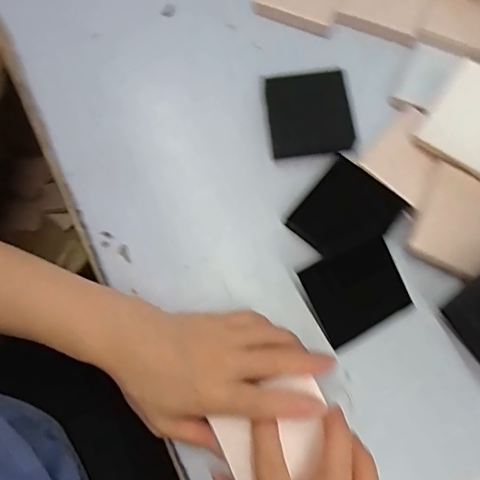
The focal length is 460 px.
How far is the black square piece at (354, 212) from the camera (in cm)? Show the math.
Opposite edges: (375, 178), (315, 250)
Real size ~ 7.6 cm
Size in pixels = sqrt((375 - 315)**2 + (250 - 178)**2) = 94 px
Depth = focal length * real size / size in pixels = 460 * 7.6 / 94 = 37.2 cm
